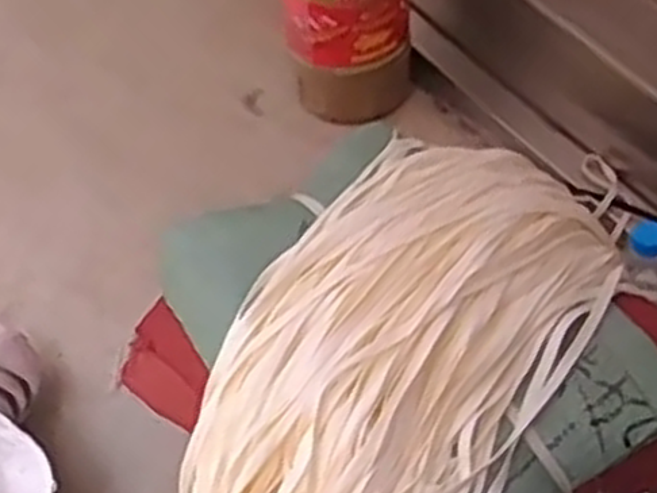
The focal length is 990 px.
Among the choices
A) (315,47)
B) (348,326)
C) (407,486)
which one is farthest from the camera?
(315,47)

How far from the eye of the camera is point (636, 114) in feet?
4.14

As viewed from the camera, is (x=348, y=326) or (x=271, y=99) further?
(x=271, y=99)

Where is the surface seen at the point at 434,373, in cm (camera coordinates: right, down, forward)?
(6.7, 8.0, 61.2)

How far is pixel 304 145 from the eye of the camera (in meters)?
1.33

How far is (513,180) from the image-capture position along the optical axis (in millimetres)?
738

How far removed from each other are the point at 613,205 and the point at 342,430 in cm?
68.4

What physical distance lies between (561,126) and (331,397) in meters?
0.80

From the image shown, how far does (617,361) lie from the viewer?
25.08 inches

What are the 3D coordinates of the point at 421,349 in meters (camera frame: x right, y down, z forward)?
(0.058, 0.065, 0.616)

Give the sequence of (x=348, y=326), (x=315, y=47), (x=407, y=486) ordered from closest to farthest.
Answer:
(x=407, y=486), (x=348, y=326), (x=315, y=47)

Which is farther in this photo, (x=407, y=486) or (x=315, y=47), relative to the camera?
(x=315, y=47)

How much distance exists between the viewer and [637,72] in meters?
1.13

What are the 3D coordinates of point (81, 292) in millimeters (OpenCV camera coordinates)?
(-292, 57, 1196)

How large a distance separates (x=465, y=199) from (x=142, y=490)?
19.07 inches

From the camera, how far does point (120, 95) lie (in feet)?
4.64

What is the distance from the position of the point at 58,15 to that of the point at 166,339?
37.67 inches

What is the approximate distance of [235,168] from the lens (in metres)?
1.30

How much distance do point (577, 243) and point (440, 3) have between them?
0.81 metres

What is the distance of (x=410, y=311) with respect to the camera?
63.4 centimetres

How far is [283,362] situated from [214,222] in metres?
0.17

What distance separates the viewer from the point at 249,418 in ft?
2.05
